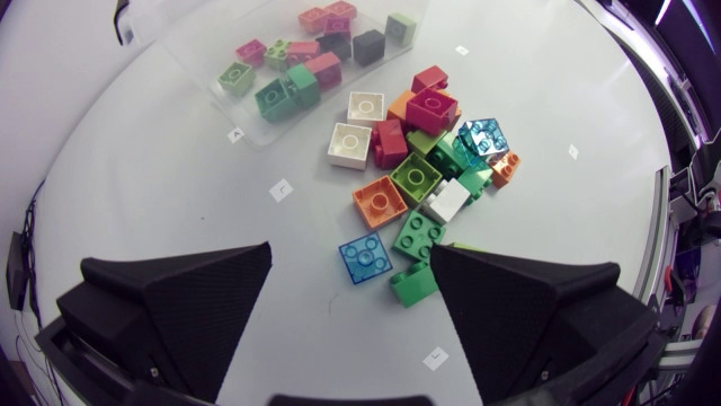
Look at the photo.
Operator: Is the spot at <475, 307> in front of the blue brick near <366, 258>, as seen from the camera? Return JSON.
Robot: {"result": true}
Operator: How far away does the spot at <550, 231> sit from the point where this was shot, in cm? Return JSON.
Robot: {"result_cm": 19.6}
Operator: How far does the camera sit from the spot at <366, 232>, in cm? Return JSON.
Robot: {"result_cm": 20.7}
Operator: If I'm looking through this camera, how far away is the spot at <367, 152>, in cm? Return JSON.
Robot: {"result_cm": 22.7}
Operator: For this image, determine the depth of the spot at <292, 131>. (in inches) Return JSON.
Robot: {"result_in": 9.6}
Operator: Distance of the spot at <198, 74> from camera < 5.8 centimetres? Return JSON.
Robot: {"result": false}
